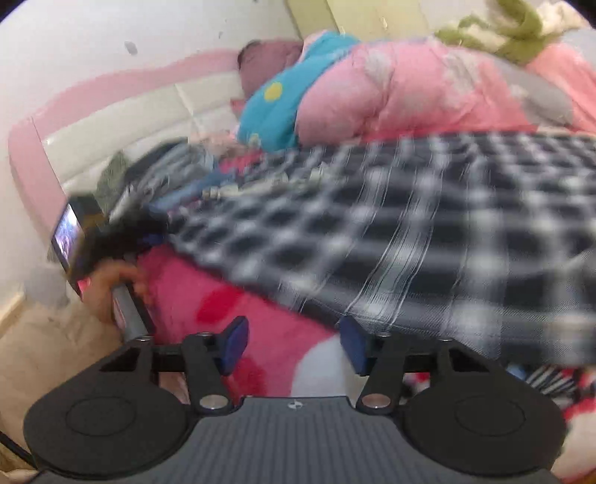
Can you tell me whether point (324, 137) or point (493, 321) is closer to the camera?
Point (493, 321) is in front.
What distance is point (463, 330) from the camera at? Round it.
Estimated at 6 inches.
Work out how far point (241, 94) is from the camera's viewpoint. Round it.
Approximately 51 inches.
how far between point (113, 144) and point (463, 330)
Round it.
My estimate is 44 inches.
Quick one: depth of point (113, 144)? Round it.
Estimated at 32 inches.
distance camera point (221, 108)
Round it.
I'd say 47 inches.
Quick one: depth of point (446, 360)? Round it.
I'd say 3 inches.
